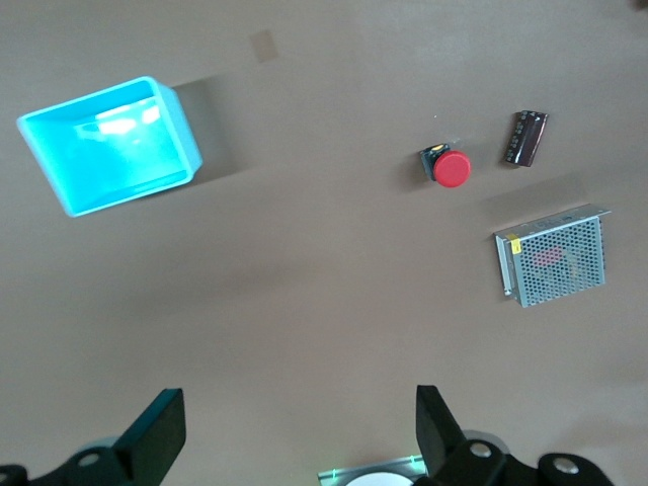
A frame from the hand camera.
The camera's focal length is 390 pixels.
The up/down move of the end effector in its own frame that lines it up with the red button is 0.127 m up.
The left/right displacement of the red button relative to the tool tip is 0.142 m right.
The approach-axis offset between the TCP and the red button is 0.258 m.
